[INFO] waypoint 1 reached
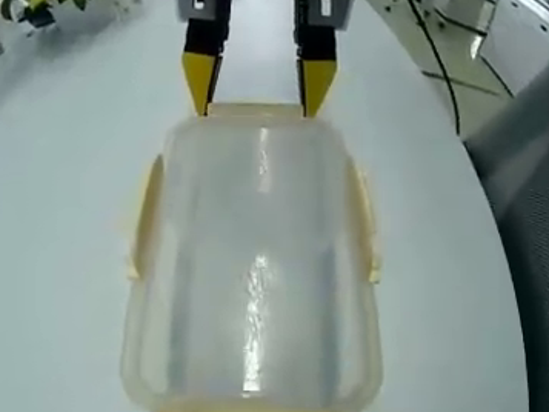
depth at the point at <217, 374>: 5.9 inches.
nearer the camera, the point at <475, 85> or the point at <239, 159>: The point at <239, 159>.
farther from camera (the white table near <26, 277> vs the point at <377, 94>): The point at <377, 94>.
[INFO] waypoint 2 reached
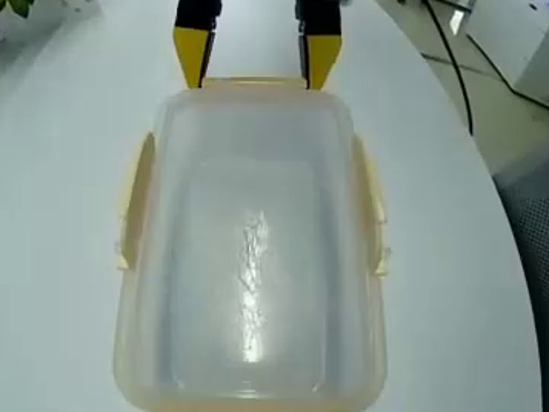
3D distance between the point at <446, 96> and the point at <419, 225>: 7.7 inches.
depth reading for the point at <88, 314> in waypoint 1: 8.1 inches.
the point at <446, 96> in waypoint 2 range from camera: 12.8 inches.
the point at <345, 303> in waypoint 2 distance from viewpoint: 6.8 inches.
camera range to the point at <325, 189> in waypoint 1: 8.4 inches.
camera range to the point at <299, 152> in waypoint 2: 8.6 inches.
